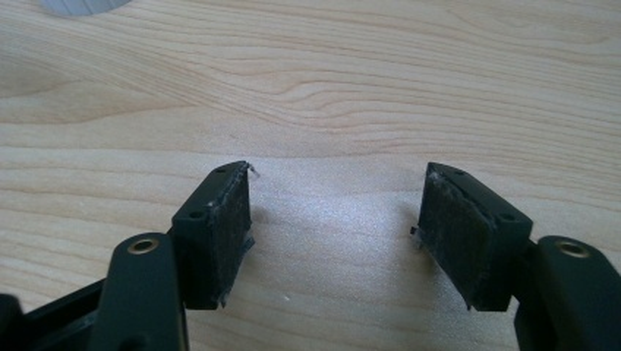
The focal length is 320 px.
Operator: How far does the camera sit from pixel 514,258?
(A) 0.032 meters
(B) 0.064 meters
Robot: B
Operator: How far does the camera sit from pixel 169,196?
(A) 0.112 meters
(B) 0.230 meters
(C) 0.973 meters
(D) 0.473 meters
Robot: A
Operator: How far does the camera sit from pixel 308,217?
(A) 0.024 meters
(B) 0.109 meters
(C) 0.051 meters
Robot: B
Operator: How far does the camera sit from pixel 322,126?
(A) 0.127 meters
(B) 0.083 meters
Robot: A
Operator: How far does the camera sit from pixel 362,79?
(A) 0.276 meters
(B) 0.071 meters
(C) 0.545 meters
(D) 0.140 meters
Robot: D
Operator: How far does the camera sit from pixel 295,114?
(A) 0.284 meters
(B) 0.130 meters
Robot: B
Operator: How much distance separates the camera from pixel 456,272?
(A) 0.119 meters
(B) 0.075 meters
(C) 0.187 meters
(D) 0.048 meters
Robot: B
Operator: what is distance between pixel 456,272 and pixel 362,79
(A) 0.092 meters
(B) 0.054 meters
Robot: A
